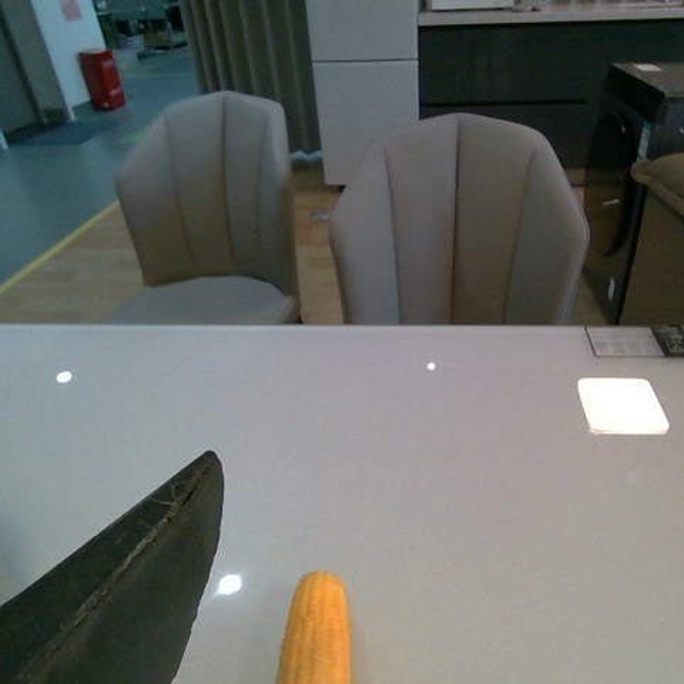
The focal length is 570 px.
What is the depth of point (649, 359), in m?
0.735
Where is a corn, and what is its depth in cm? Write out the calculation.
Position in the image: (317, 633)
Opposite edges: (285, 627), (349, 627)
Apparent size = 349 - 285 = 64 px
True size ≈ 4.3 cm
Depth = focal length × true size / apparent size = 570 × 4.3 / 64 = 38.3 cm
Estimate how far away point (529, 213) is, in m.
1.039
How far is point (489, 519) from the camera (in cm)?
52.1
